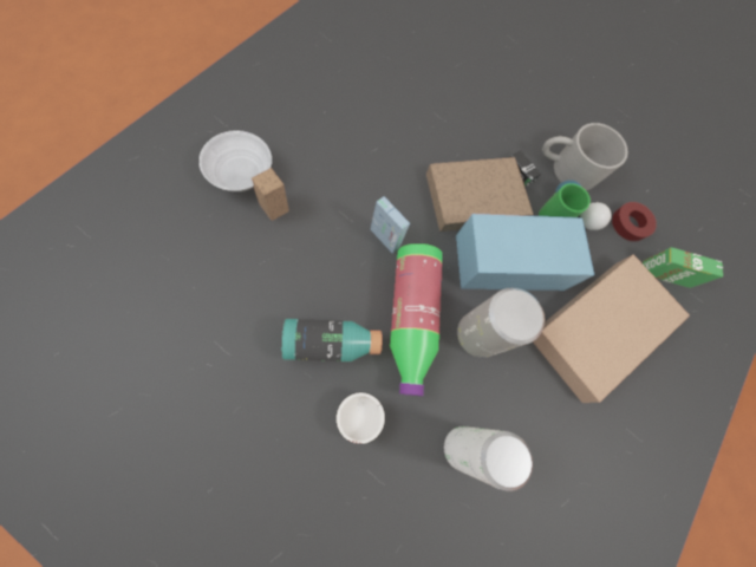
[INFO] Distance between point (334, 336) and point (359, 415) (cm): 10.8
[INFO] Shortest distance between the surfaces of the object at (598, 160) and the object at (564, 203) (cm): 4.7
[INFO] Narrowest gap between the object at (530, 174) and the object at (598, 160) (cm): 2.8
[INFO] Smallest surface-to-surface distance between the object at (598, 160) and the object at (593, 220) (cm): 3.7
